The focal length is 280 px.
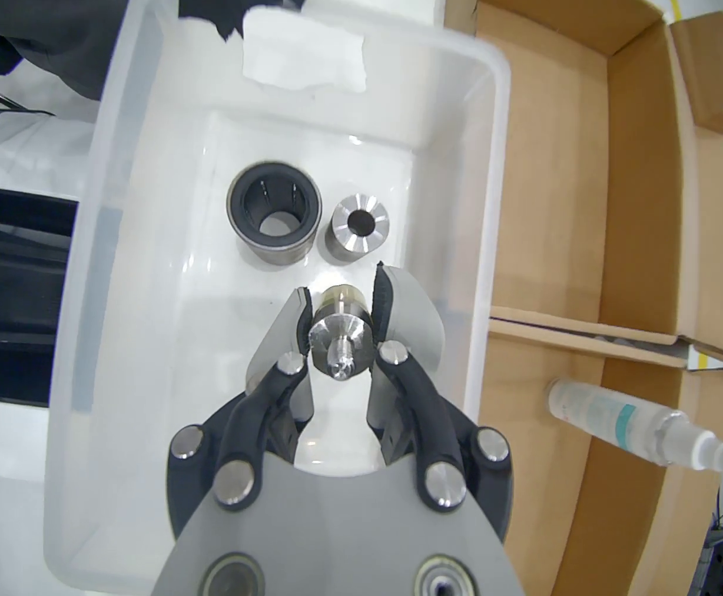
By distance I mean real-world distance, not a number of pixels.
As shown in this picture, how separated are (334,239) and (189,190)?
12.0 cm

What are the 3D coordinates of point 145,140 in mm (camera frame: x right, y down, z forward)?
(-119, -86, 142)

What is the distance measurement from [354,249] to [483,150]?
0.093 meters

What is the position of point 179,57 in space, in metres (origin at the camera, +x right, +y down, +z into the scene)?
(-0.112, -0.147, 0.154)

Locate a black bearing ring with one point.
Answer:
(273, 215)

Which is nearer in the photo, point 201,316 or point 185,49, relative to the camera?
point 185,49

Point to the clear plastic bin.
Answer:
(497, 165)

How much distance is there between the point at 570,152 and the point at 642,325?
0.580 ft

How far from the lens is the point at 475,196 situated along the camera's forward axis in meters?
0.158

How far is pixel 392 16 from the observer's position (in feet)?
0.435

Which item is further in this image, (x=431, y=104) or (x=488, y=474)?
(x=431, y=104)

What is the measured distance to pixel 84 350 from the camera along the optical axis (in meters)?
0.113

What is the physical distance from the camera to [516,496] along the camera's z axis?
0.850 feet

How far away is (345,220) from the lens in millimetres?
177

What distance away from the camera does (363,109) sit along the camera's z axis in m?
0.196

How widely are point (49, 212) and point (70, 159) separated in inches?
4.01

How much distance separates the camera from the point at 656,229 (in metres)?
0.236

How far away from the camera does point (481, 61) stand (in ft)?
0.483

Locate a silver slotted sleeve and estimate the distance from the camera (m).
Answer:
(360, 227), 0.185 m
